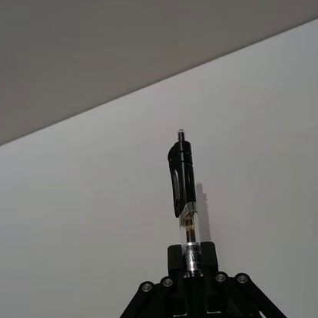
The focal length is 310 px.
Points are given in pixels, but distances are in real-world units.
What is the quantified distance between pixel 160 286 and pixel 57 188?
200mm

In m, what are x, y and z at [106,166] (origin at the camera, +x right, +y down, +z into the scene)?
(-0.053, 0.007, 0.319)

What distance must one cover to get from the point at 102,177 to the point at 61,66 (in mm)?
137

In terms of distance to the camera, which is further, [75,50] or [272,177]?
[75,50]

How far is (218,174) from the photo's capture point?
27.4cm

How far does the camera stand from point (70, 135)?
361 mm

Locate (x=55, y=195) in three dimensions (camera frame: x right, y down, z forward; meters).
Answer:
(-0.104, 0.036, 0.316)

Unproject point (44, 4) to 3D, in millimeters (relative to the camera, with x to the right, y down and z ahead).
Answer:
(-110, -148, 294)

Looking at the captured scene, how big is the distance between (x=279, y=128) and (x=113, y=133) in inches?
6.90

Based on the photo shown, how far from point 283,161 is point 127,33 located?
214 mm

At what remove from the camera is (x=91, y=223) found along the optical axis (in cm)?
28.4

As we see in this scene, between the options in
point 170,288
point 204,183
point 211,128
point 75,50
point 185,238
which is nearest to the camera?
point 170,288

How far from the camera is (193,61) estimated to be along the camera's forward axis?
0.38 m

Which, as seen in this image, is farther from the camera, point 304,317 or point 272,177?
point 272,177

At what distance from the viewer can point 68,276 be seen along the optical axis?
10.22 inches

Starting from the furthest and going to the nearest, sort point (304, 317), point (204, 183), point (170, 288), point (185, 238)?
1. point (204, 183)
2. point (304, 317)
3. point (185, 238)
4. point (170, 288)

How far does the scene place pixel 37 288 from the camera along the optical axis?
0.26 meters

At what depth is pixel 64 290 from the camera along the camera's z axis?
25.4 cm

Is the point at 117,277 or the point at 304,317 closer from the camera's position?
the point at 304,317

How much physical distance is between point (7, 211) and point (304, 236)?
281mm

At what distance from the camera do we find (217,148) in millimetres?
292

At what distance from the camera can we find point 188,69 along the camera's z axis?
0.38 m

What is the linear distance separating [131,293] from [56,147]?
193 millimetres
